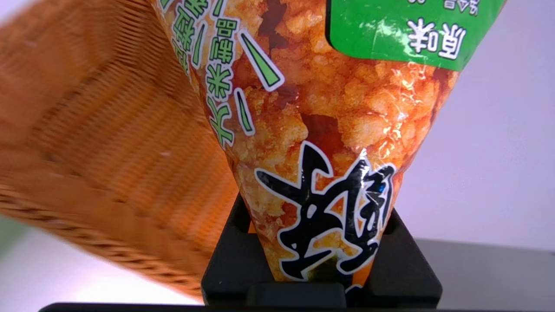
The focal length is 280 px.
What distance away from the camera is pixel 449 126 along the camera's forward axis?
0.985 feet

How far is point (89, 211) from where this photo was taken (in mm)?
214

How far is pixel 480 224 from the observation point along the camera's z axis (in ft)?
1.247

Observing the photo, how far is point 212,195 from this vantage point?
1.070 feet

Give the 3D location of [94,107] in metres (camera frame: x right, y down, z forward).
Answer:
(-0.177, -0.049, 0.267)

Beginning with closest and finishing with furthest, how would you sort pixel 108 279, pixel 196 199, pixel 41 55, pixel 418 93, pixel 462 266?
1. pixel 418 93
2. pixel 41 55
3. pixel 108 279
4. pixel 196 199
5. pixel 462 266

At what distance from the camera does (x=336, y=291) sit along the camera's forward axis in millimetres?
58

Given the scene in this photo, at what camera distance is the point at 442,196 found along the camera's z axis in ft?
1.210

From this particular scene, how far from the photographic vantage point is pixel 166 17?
0.064m

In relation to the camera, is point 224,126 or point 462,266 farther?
point 462,266

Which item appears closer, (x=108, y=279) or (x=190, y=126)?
(x=108, y=279)

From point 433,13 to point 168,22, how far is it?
55 mm

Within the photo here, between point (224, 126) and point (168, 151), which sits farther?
point (168, 151)

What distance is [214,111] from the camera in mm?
62

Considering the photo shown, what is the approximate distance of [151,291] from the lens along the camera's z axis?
11.15 inches

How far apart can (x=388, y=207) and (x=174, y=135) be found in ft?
0.945

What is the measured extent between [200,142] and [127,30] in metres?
0.131

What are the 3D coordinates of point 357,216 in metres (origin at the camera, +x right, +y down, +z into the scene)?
(0.016, 0.012, 0.057)

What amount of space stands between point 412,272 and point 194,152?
288 millimetres

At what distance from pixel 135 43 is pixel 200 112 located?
0.095m

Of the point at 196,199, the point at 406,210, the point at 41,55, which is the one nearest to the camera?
the point at 41,55

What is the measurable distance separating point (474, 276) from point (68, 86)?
589mm

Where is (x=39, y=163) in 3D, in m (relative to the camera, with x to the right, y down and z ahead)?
(-0.192, 0.005, 0.223)
